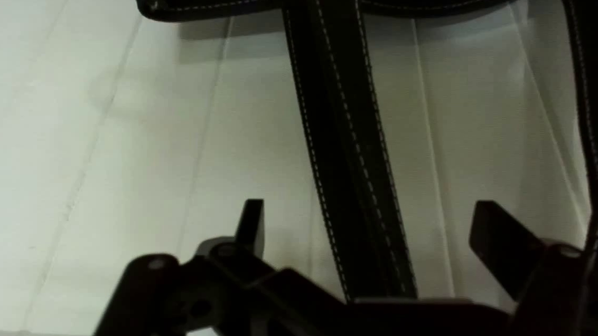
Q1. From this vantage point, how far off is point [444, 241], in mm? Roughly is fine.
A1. 230 millimetres

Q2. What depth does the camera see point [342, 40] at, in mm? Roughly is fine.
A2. 184 millimetres

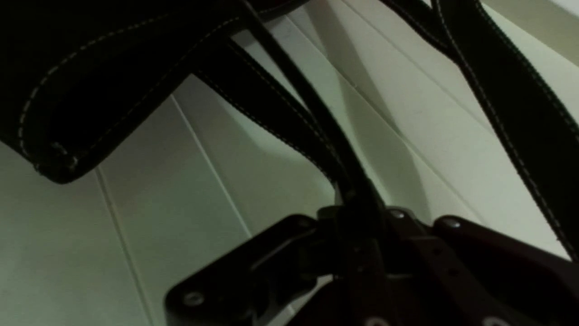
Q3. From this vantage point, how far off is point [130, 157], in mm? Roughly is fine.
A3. 263 millimetres

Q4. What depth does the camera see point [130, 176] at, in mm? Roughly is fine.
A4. 255 millimetres

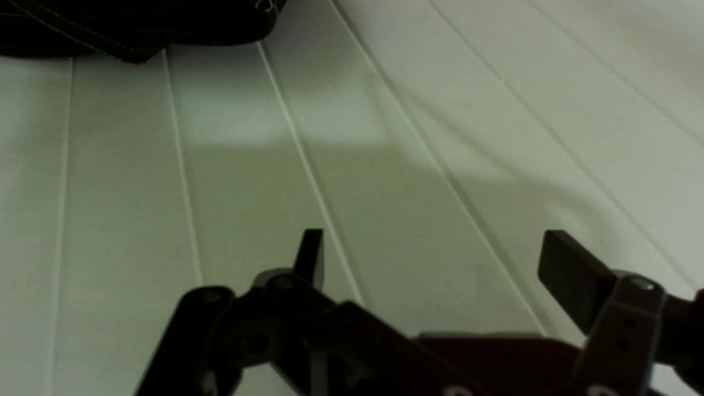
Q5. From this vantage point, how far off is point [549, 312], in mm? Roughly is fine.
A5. 206 millimetres

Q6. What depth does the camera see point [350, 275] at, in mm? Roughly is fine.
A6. 223 millimetres

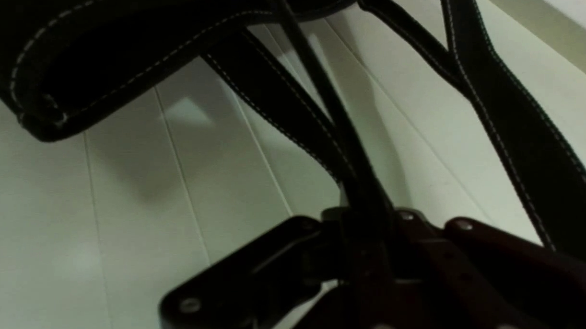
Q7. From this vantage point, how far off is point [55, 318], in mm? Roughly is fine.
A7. 270 millimetres

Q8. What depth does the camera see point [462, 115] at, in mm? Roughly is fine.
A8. 396 millimetres

